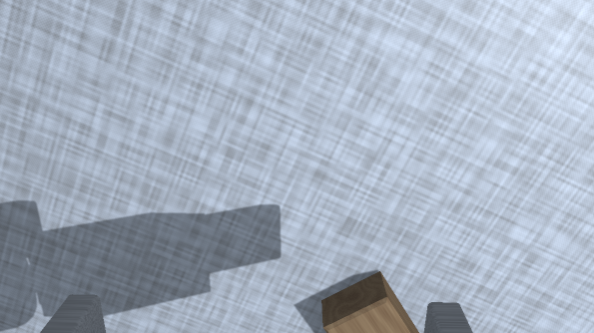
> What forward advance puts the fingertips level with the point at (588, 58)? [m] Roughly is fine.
0.08 m more.
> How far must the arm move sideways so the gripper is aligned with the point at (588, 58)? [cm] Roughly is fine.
I'd say 11 cm to the right.
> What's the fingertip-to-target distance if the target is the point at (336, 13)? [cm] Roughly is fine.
The fingertips are 11 cm from the point at (336, 13).
